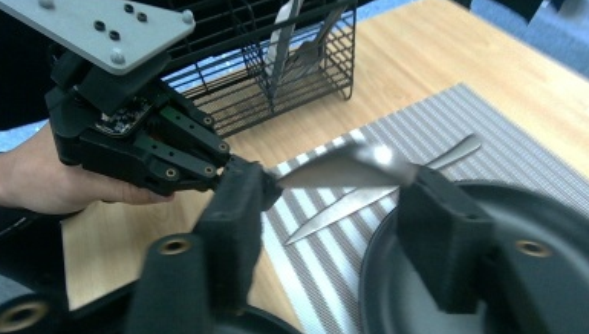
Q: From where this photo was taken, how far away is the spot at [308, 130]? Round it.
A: 38 cm
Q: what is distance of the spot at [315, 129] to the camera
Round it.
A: 38 cm
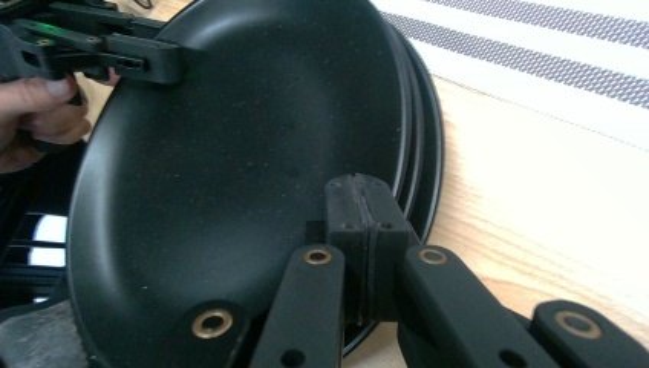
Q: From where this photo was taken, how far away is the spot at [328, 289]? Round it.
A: 6 cm
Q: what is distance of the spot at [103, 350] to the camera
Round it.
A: 16 cm
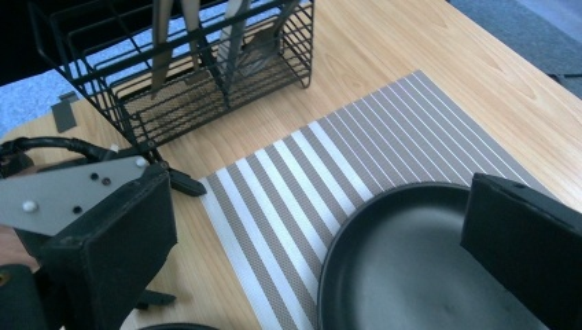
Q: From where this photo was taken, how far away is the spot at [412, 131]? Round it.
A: 33 cm
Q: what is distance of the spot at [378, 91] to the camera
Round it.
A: 35 cm
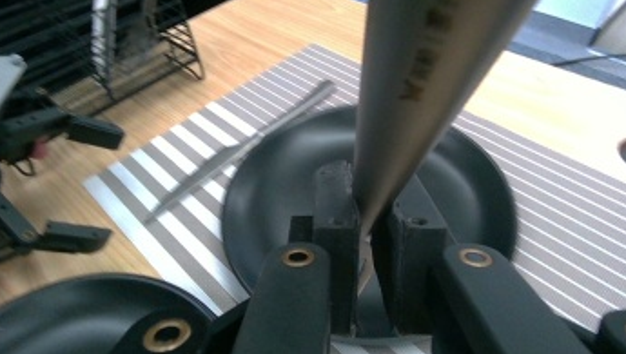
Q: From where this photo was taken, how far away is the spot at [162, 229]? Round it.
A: 32 cm
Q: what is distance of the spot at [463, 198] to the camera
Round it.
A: 30 cm
